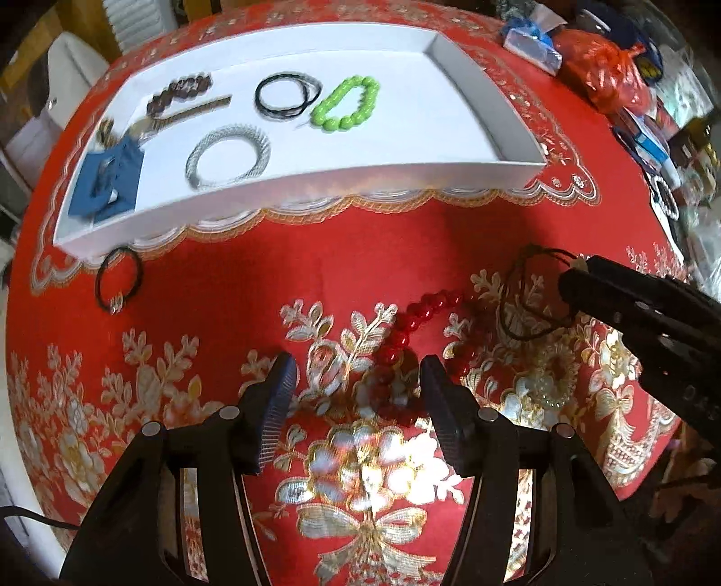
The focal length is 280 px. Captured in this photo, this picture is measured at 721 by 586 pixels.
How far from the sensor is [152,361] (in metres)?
0.119

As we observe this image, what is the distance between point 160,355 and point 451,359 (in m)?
0.156

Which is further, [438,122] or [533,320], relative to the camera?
[438,122]

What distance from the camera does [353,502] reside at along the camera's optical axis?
0.364ft

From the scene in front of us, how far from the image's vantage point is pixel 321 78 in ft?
0.596

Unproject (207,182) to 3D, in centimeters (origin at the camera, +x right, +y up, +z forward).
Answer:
(-9.3, 7.0, 14.4)

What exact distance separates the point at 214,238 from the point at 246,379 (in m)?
0.080

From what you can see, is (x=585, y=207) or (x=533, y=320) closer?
(x=533, y=320)

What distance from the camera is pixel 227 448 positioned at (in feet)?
0.207

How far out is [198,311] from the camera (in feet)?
0.423

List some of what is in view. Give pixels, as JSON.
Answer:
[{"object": "thin black cord", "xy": [520, 292]}, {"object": "red bead strand", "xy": [412, 325]}, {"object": "black bracelet", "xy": [117, 280]}]

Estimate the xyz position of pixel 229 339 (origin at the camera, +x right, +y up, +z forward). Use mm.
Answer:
(-64, -22, 127)

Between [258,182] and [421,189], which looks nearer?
[258,182]

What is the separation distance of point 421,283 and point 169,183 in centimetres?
17.3

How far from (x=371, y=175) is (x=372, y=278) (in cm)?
5.4

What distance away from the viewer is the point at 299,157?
0.506 ft

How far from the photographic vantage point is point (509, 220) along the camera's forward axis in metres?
0.161

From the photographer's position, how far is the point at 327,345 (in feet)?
0.429
